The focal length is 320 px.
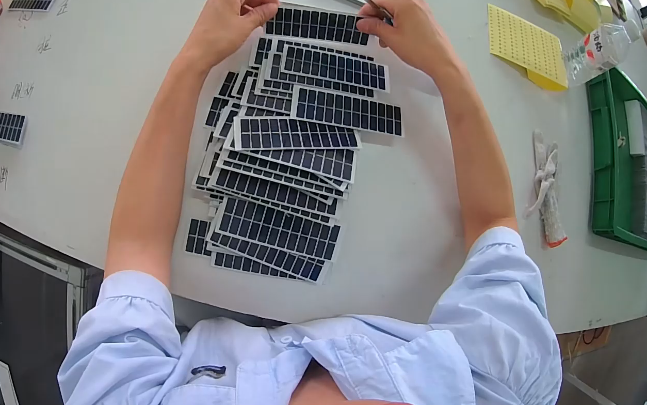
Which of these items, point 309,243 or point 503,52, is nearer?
point 309,243

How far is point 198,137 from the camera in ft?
1.12

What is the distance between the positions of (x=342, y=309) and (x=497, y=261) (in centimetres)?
18.5

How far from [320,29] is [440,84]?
17.3cm

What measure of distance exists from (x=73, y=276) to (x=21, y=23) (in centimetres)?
43.2

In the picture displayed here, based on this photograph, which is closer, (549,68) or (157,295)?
(157,295)

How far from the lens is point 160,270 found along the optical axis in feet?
0.92

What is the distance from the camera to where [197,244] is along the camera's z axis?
1.120ft

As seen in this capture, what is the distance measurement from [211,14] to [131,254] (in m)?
0.25

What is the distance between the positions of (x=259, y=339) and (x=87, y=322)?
15.7 cm

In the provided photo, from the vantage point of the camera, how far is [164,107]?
0.27 meters

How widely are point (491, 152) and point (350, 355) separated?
25.0 cm

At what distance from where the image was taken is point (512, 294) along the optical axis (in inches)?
9.00

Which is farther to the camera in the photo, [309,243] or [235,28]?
[309,243]

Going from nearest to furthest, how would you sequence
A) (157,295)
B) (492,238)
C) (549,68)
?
(157,295) → (492,238) → (549,68)

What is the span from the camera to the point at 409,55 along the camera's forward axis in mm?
294

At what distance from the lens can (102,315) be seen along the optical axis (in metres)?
0.18

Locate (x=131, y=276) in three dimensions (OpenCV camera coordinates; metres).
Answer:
(-0.160, 0.067, 0.231)

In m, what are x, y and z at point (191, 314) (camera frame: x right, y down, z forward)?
(-0.176, 0.161, 0.397)

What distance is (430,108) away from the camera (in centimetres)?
38.8

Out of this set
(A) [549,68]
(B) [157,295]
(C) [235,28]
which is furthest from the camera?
(A) [549,68]

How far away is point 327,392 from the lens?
0.690 ft

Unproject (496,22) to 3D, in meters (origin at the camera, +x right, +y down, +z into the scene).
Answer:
(0.316, -0.291, 0.425)
